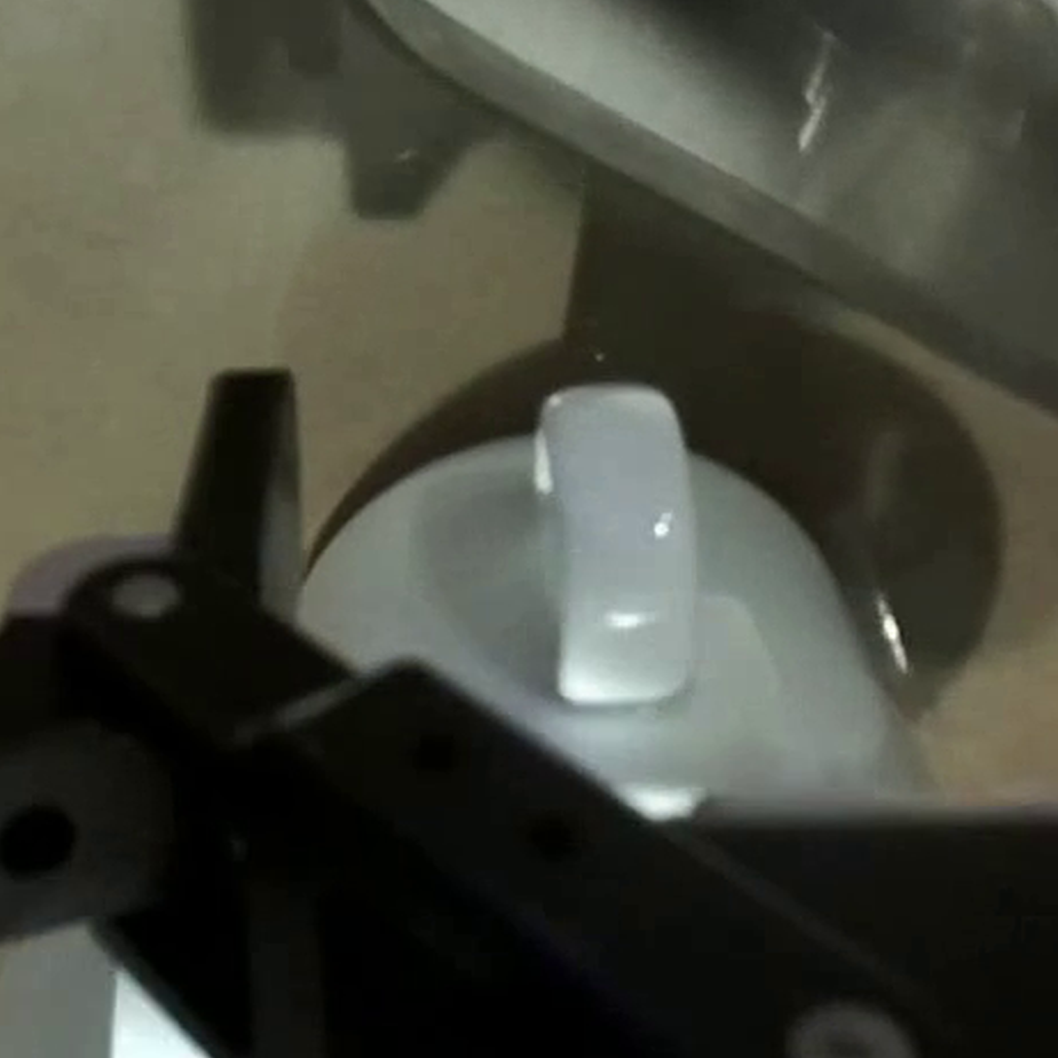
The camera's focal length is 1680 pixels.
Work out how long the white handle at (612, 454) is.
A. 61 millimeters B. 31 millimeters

B

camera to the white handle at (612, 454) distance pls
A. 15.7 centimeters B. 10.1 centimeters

A

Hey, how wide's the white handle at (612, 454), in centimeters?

1.3 centimeters.

